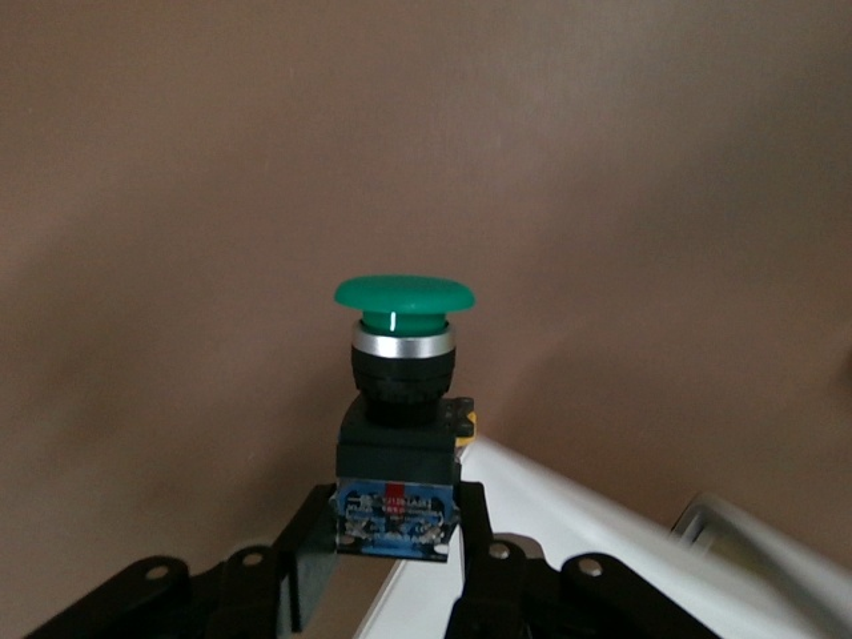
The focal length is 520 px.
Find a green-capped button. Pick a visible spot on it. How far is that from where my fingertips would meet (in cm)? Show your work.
Where the fingertips would meet: at (395, 509), depth ≈ 16.4 cm
Green-capped button: at (401, 305), depth ≈ 13.6 cm
Ahead = object depth − fingertip depth = 13.6 − 16.4 = -2.8 cm
Right of the fingertips ≈ 0.3 cm
Down from the fingertips ≈ -6.4 cm
Straight-line distance = √(ahead² + right² + down²) = √((-2.8)² + 0.3² + (-6.4)²) = 7.0 cm
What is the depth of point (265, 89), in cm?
30.7
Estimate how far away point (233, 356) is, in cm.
33.3
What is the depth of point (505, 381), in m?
0.333
